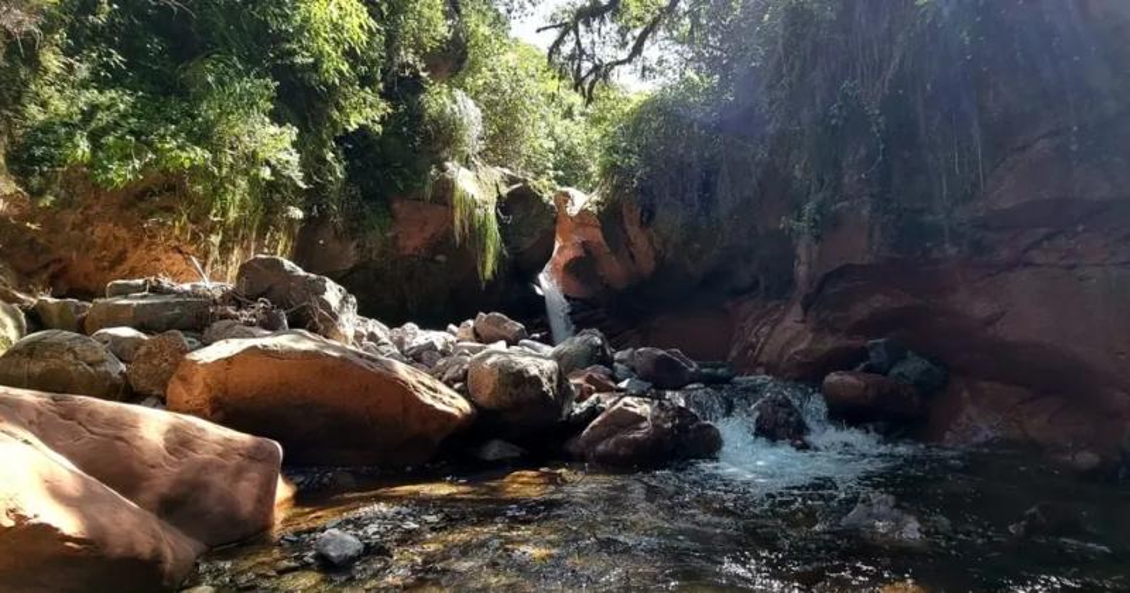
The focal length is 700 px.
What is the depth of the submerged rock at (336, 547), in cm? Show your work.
Edges: (314, 547), (364, 547)
Actual span ≈ 26.1 cm
Span in pixels = 364 - 314 = 50 px
Depth = focal length · actual span / span in pixels = 700 · 26.1 / 50 = 365.4 cm
